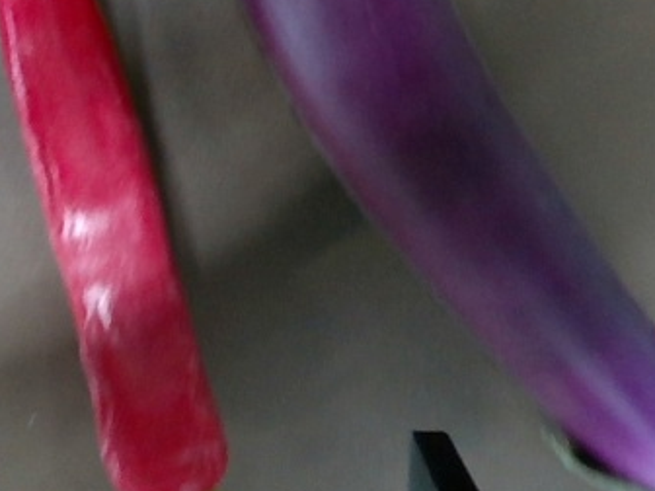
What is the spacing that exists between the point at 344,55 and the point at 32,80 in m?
0.062

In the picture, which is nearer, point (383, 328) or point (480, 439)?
point (383, 328)

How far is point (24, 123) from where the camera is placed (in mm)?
148

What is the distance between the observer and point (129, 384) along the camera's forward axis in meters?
0.167

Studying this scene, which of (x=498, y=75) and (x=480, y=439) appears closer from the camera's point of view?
(x=498, y=75)

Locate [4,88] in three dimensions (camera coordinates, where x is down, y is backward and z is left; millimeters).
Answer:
(-36, -163, 73)

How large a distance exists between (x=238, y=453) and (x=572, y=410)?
0.087m

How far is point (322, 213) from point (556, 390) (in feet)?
0.241

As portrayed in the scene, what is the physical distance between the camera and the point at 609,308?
0.192 m

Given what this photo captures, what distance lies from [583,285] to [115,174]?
11.2cm

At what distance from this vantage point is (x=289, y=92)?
0.521 ft

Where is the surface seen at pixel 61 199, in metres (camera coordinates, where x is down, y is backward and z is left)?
(-0.009, -0.153, 0.055)

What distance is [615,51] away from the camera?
19.7cm

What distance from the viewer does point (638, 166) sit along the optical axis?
0.688 feet

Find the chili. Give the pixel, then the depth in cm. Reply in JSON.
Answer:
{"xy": [88, 158], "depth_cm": 15.0}

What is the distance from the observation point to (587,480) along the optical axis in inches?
8.76

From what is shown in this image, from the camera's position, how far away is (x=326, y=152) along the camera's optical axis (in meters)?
0.166

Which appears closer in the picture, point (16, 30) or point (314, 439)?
point (16, 30)
